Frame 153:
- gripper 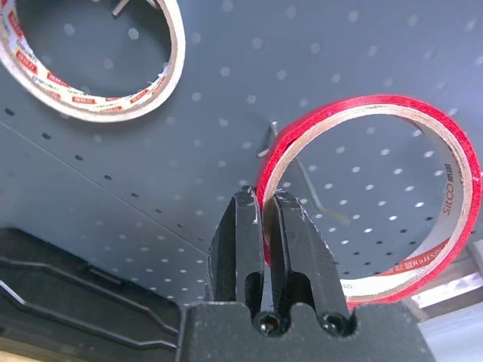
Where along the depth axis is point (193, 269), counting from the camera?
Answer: 307 mm
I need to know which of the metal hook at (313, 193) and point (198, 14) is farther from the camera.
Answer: the metal hook at (313, 193)
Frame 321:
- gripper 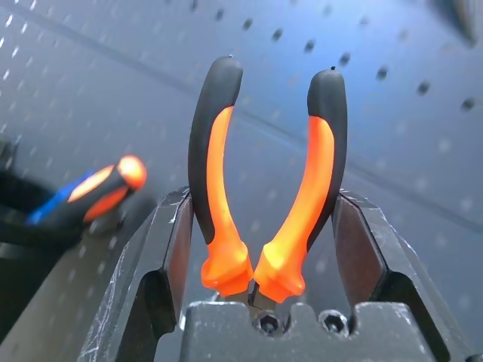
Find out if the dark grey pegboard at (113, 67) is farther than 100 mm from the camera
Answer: yep
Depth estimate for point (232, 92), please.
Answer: 113 mm
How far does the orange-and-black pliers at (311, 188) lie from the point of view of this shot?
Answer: 120 mm
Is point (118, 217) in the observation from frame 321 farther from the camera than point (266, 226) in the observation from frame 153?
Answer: yep
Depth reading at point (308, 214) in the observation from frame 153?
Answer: 271 mm
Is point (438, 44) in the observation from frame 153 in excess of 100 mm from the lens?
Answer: yep
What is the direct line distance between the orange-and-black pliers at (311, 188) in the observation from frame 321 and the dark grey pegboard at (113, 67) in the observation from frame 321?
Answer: 218 mm
